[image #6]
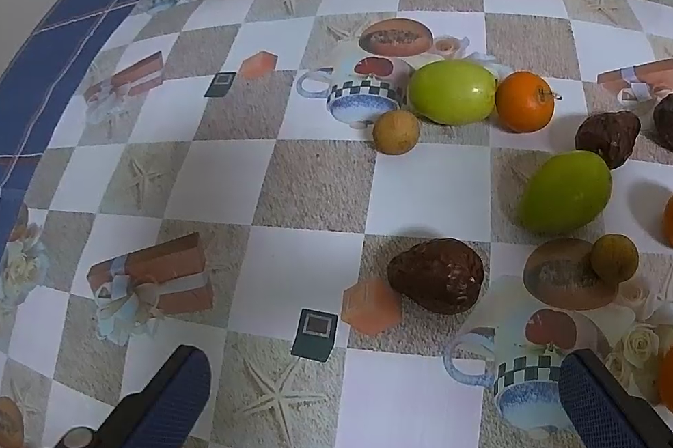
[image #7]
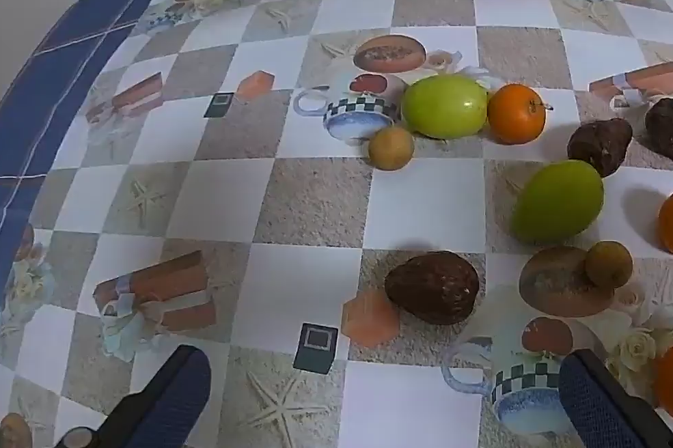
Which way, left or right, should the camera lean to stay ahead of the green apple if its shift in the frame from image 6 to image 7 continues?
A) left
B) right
A)
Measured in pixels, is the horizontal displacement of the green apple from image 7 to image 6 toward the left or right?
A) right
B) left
A)
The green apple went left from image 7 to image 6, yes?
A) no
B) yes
A)
